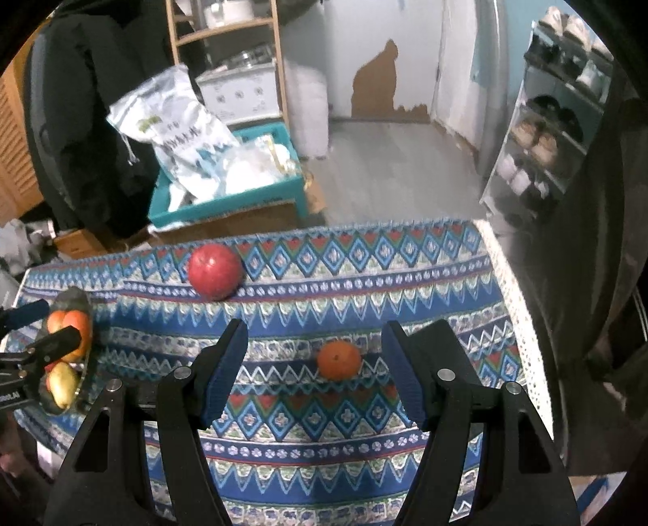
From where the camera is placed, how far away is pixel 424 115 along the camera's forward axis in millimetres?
1403

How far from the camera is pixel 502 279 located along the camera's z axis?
0.29m

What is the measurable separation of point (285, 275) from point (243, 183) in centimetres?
27.0

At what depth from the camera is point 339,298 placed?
1.048ft

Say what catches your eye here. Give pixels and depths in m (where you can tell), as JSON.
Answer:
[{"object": "dark bowl", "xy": [75, 302]}, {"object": "small orange", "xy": [339, 359], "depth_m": 0.240}, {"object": "red apple", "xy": [214, 271], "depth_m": 0.281}]

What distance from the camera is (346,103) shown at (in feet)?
4.39

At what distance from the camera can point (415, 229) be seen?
347 mm

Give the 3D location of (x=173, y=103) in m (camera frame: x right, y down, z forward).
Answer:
(-0.332, -0.377, 0.436)

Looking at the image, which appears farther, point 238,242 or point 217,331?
point 238,242

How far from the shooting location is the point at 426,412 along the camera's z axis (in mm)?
53

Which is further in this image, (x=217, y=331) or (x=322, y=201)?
(x=322, y=201)

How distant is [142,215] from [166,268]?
623 millimetres

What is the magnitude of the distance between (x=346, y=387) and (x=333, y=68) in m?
1.54

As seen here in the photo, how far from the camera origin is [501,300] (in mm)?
273

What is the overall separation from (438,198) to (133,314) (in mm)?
1112

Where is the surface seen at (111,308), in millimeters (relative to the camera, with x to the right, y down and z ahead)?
(-342, 80, 316)

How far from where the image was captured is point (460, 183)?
1.03 metres

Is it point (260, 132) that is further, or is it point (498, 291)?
point (260, 132)
